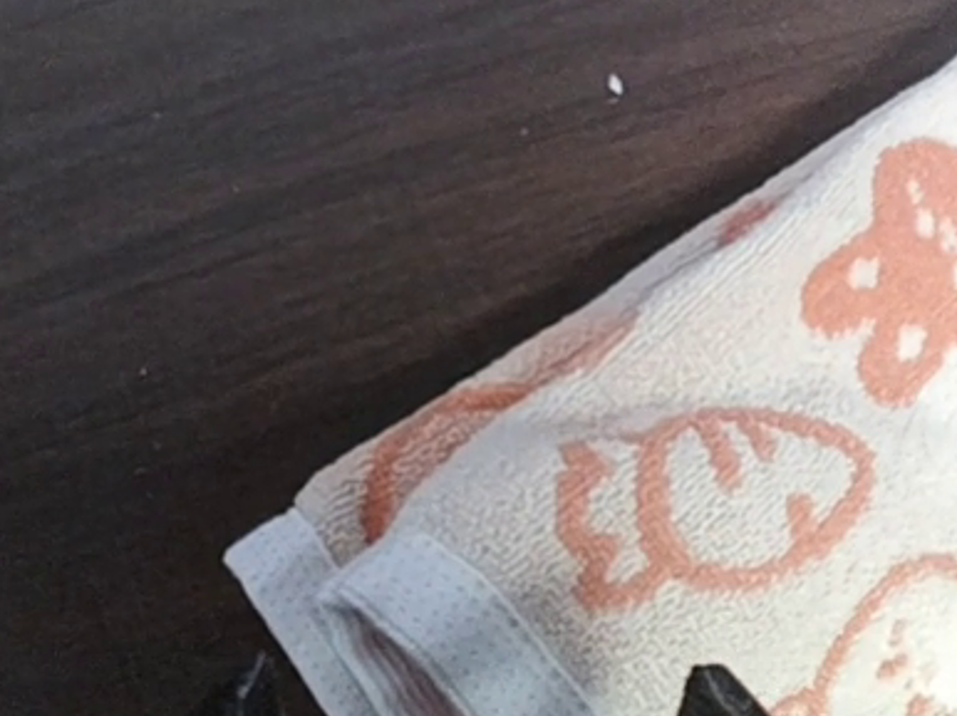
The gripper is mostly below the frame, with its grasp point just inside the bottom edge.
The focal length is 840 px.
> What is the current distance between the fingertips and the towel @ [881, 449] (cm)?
~9.2 cm
